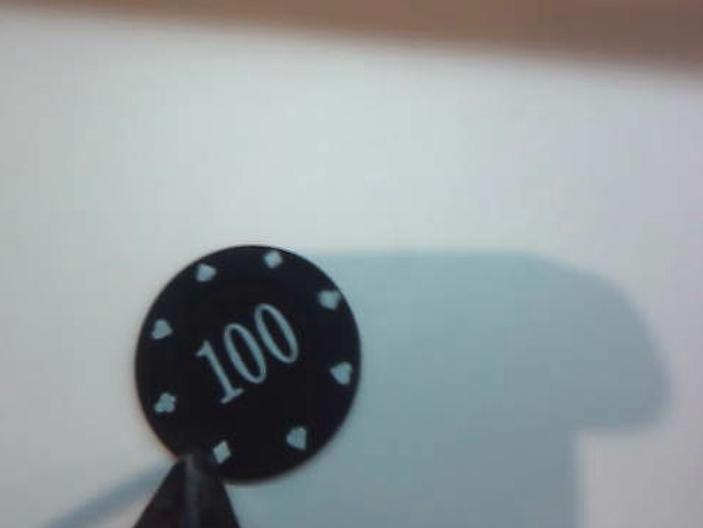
For alignment with the black chip located at (250, 354), how should the TCP move sideways and vertically in the tool frame? Answer in a sentence.
Answer: Move the gripper 0.3 inches to the right and 0.1 inches up.
With 2 inches more along my pointing direction, would I still be short of the black chip located at (250, 354)?
Answer: No
